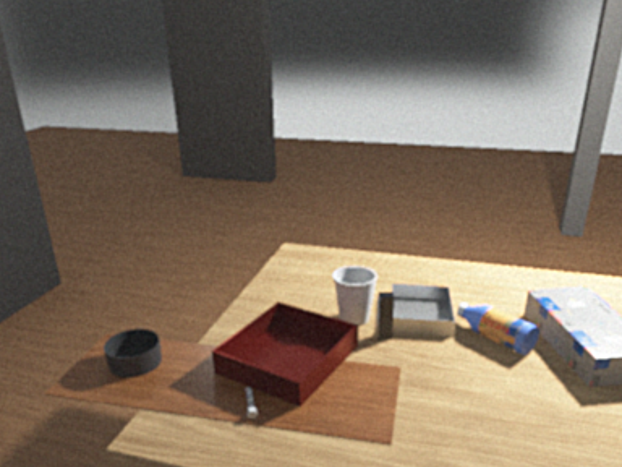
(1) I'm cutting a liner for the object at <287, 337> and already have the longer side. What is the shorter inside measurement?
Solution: 179 millimeters.
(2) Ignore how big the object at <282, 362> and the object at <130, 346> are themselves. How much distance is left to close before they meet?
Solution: 108 millimeters.
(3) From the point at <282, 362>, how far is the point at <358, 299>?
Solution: 204 millimeters.
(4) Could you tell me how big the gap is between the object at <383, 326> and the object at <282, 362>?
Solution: 48 millimeters.
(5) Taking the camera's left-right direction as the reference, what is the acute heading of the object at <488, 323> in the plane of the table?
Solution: 50°.
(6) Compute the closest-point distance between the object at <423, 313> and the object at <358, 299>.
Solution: 40 millimeters.
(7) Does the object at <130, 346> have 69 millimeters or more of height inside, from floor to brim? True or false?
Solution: False.
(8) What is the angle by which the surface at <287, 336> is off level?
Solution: 0°.
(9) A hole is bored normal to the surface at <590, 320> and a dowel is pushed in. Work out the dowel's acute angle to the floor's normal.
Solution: 0°.
